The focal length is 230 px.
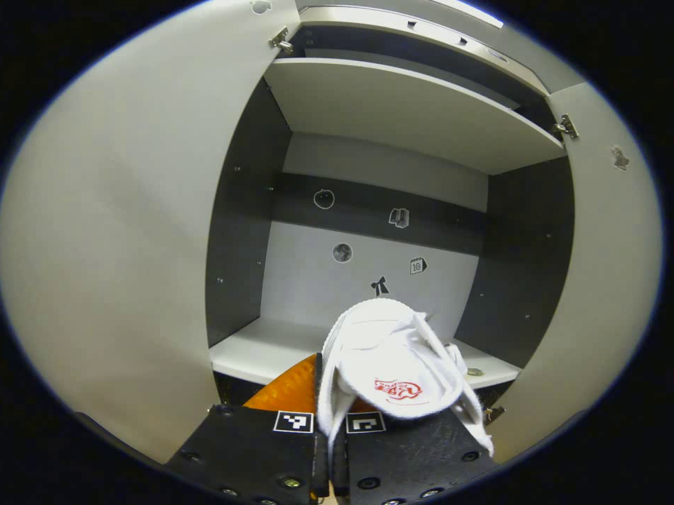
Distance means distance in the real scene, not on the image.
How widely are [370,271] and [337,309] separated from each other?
118 mm

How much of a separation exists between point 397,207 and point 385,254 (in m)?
0.110

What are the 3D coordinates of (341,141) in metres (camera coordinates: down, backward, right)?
(-0.254, -0.401, 0.009)

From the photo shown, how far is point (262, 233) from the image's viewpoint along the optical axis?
38.9 cm

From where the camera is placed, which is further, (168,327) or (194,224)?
(194,224)

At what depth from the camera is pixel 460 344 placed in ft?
1.313

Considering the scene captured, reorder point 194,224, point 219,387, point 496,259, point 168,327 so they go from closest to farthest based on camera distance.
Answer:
point 168,327 → point 194,224 → point 219,387 → point 496,259

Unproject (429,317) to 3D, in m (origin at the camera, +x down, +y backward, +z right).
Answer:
(0.164, -0.450, 0.205)

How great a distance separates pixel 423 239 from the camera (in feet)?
1.413

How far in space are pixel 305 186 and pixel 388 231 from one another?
0.626 feet

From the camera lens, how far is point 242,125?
0.206 metres

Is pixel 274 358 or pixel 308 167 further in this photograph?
pixel 308 167

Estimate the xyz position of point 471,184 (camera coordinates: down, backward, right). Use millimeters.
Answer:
(-170, -410, 296)

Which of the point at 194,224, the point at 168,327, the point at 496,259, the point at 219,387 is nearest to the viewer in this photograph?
the point at 168,327

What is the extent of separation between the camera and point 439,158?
0.406m

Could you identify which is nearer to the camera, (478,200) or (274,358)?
(274,358)

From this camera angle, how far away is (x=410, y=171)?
0.408m

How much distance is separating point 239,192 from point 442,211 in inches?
14.87

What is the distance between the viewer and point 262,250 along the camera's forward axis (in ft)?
1.356

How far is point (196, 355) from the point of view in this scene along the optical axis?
0.615ft

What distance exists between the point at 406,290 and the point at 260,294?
12.22 inches

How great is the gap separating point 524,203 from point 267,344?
1.748ft

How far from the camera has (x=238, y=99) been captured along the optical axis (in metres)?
0.168
